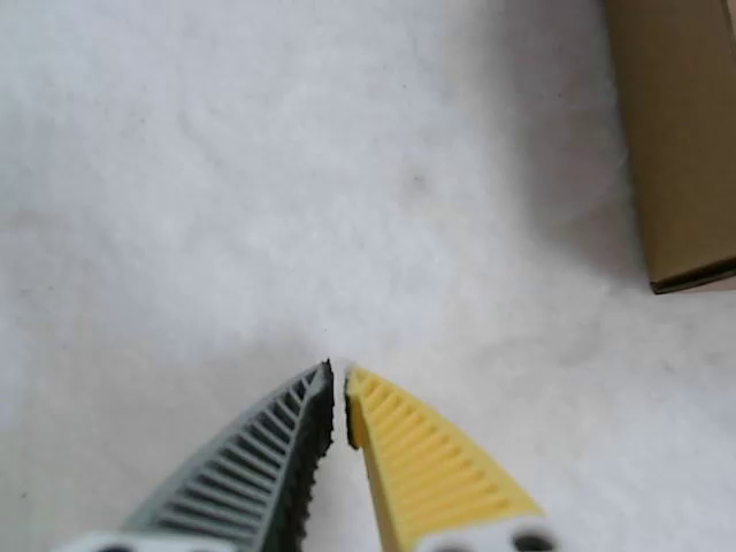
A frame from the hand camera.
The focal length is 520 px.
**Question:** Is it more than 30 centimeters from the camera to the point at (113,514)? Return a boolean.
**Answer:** False

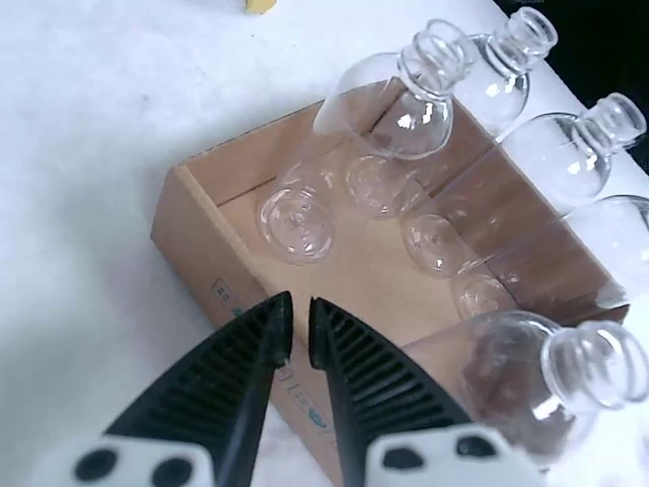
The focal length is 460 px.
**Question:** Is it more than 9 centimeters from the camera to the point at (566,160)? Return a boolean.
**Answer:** True

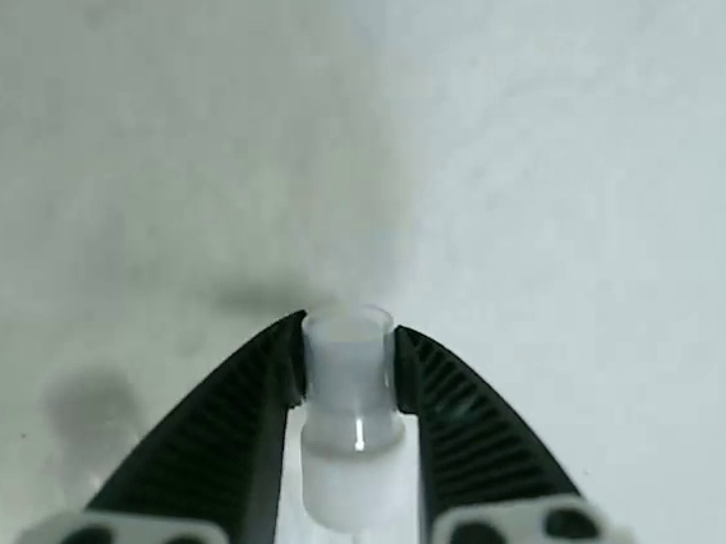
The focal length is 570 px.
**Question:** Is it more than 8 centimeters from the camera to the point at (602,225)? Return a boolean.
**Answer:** True

